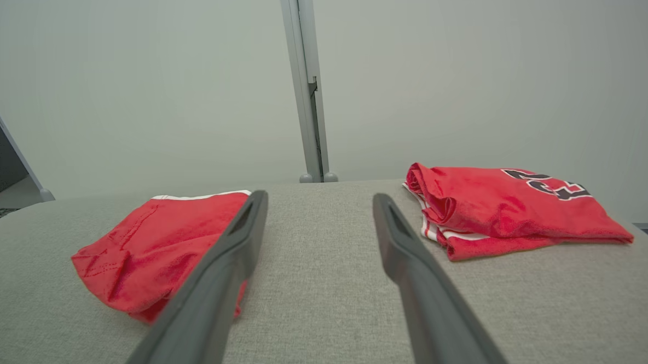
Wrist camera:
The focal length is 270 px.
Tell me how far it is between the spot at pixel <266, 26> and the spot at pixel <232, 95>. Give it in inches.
The distance is about 7.3 inches.
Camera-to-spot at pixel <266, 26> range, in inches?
I'd estimate 23.8 inches.
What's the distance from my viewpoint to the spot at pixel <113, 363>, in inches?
Around 8.1 inches.
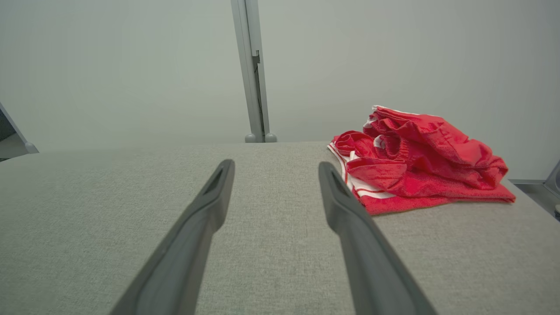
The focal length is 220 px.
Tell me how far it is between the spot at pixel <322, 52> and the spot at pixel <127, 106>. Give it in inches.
The distance is about 25.9 inches.
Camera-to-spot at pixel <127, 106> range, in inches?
I'd estimate 28.6 inches.
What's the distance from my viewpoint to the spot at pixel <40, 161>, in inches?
Around 17.9 inches.
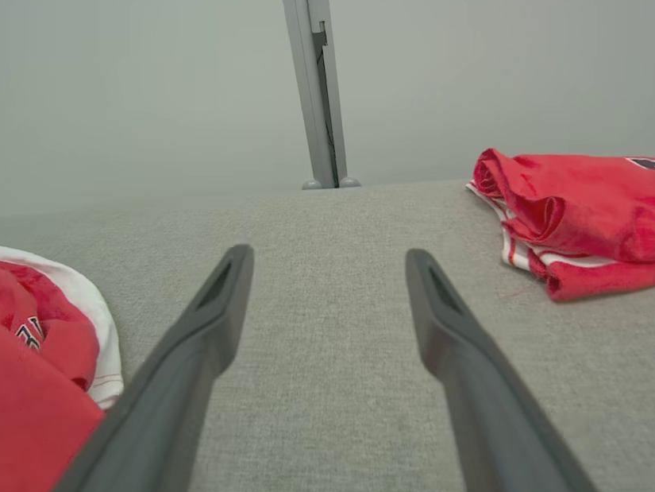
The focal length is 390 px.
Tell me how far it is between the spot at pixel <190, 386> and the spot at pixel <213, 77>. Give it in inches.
The distance is about 26.3 inches.
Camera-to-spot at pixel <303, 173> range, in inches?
I'd estimate 28.3 inches.
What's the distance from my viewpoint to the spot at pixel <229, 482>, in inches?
Around 6.8 inches.
